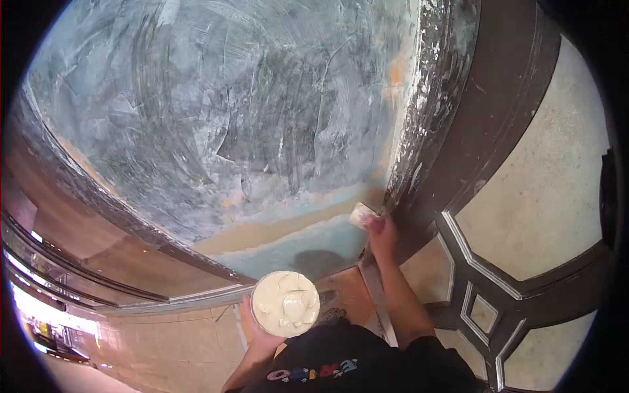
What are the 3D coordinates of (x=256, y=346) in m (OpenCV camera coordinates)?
(-0.113, 0.328, 0.354)

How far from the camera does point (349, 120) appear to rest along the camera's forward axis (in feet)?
1.015

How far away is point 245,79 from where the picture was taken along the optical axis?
8.04 inches

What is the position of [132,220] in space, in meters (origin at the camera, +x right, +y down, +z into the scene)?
(-0.408, 0.047, 0.337)

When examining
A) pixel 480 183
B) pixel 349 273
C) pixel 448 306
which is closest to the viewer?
pixel 480 183

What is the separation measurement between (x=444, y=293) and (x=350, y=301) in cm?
92.9

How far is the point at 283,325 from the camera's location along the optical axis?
14.66 inches

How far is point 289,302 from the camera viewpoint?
401mm

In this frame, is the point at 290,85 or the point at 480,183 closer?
the point at 290,85

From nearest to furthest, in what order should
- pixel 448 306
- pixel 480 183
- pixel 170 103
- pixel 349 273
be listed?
pixel 170 103 → pixel 480 183 → pixel 448 306 → pixel 349 273

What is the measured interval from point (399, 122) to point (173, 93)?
0.377 meters

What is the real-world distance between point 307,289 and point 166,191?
351 mm

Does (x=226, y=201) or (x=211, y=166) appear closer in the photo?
(x=211, y=166)

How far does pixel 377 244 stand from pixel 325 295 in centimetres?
101.4

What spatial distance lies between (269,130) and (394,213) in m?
0.442

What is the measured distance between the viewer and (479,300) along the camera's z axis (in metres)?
0.315

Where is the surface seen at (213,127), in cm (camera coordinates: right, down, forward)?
(-12.9, -10.0, 24.4)

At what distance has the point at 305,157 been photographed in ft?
1.160

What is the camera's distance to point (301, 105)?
0.862 feet

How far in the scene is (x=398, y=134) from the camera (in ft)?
1.205

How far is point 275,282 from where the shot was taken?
0.424m

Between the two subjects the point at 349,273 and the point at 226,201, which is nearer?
the point at 226,201

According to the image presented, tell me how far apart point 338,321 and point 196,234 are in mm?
1182
